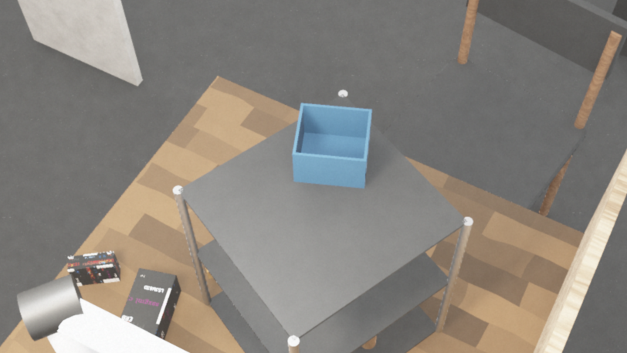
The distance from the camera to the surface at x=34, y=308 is 0.96m.
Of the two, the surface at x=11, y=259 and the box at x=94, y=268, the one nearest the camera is the box at x=94, y=268.
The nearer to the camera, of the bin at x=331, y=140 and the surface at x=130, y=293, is the bin at x=331, y=140.
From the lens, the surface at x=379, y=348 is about 1.50m away.
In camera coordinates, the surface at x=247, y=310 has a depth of 1.34m.
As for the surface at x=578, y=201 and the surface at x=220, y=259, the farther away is the surface at x=578, y=201.
